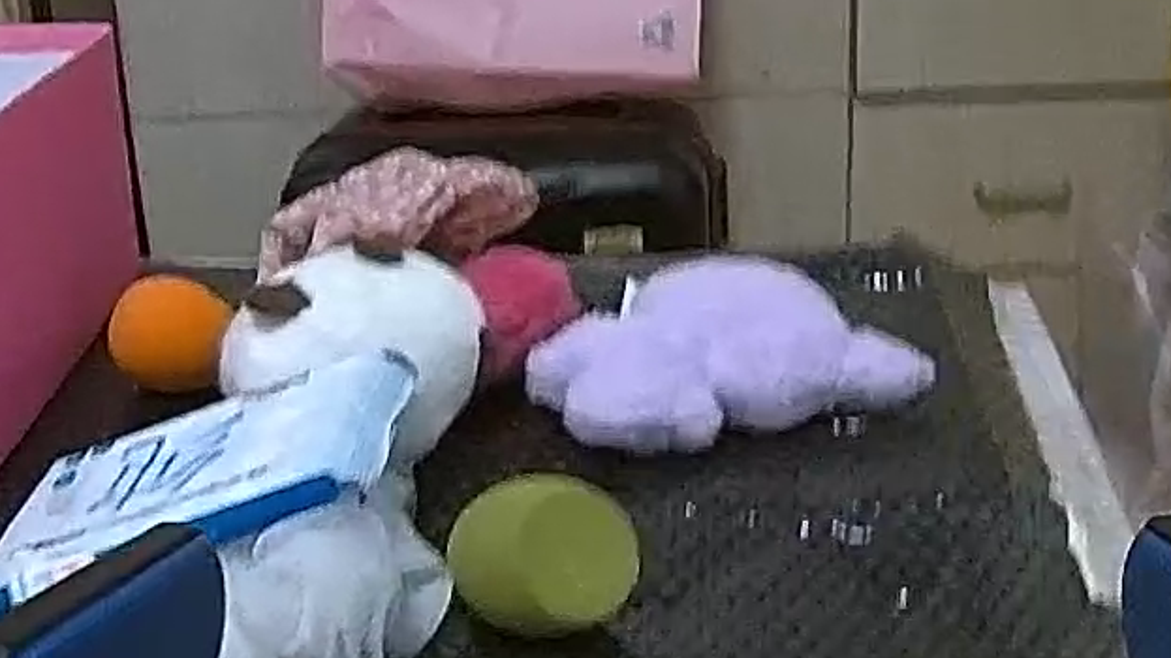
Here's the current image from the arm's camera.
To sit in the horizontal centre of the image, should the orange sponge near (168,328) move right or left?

right

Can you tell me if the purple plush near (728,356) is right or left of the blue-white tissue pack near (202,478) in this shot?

right

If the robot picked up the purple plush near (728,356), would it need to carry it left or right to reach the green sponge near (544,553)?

left

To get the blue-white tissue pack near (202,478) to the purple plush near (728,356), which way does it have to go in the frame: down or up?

up

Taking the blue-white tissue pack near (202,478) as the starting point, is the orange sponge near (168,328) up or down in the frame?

up

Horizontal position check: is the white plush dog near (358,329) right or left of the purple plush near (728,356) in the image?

left

